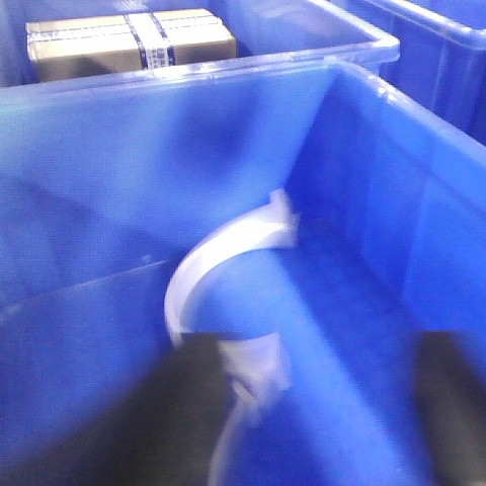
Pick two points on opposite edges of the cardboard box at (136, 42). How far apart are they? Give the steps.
Actual size: about 25.8 cm
Edges: (29, 52), (231, 34)
Size in the image = sqrt((231 - 29)^2 + (52 - 34)^2) = 203 px
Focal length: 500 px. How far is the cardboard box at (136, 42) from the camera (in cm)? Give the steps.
Depth = focal length * actual size / size in the image = 500 * 25.8 / 203 = 63.5 cm
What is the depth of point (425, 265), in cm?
37.2
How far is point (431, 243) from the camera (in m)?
0.36
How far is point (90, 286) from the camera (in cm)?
41.7
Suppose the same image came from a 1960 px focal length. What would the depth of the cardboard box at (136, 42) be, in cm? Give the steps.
Depth = focal length * actual size / size in the image = 1960 * 25.8 / 203 = 249.1 cm
